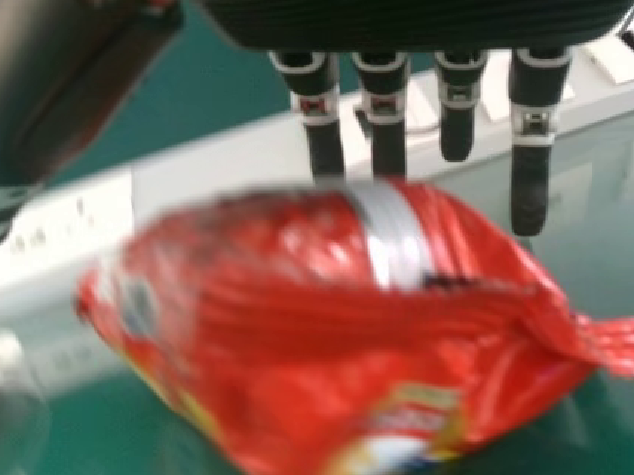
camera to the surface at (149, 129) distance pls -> ~21.7 in
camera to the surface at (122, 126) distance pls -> ~21.8 in
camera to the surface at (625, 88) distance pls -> ~18.0 in
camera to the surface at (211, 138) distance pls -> ~21.2 in
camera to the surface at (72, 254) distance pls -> ~18.1 in
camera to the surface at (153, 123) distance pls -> ~21.7 in
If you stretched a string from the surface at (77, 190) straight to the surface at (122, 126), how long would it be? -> ~3.3 in
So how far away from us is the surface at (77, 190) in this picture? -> ~20.2 in
